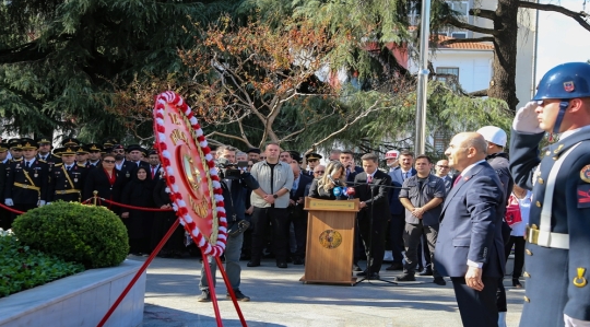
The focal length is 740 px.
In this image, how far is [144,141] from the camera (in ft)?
66.3

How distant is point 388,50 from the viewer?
20566mm

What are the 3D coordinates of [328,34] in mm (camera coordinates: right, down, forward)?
(850, -3287, 18818)

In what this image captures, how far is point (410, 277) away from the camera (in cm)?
1119

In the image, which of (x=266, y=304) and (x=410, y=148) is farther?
(x=410, y=148)

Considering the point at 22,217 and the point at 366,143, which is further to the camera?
the point at 366,143

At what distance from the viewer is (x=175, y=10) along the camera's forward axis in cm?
2041

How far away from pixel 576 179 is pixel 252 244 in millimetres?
9595

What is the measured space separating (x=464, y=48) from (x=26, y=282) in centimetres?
4240

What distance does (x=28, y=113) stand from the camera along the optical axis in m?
20.4

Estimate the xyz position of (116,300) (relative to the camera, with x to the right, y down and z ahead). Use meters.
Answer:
(-1.48, 1.13, 6.20)

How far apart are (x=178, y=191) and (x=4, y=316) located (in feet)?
4.35

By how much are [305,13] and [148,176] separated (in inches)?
303

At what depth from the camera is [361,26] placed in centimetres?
1885

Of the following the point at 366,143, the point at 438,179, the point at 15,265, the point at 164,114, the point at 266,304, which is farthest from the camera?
the point at 366,143

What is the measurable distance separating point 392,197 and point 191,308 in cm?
564

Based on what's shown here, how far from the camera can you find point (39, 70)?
838 inches

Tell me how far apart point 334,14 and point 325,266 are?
10.1 meters

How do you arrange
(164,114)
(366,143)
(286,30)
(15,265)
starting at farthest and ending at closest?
(366,143), (286,30), (15,265), (164,114)

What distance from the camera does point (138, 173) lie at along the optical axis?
13940mm

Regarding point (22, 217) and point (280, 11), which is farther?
point (280, 11)

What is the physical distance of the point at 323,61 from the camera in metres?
17.9

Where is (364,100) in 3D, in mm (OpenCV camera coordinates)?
(1821, -1662, 19357)
